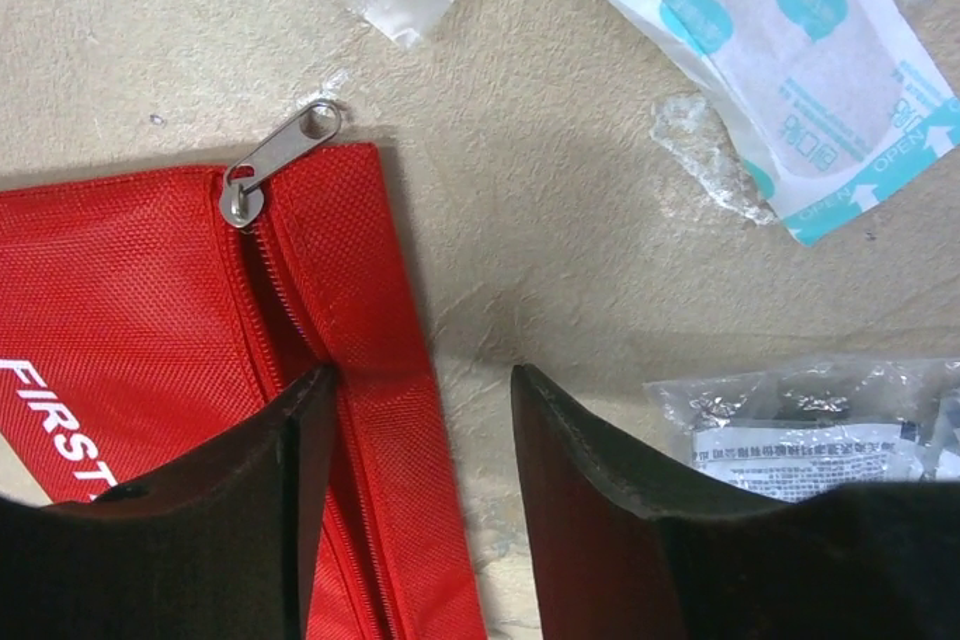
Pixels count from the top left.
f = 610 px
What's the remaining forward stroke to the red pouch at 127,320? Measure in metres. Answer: About 0.011 metres.
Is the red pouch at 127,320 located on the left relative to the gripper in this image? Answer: Yes.
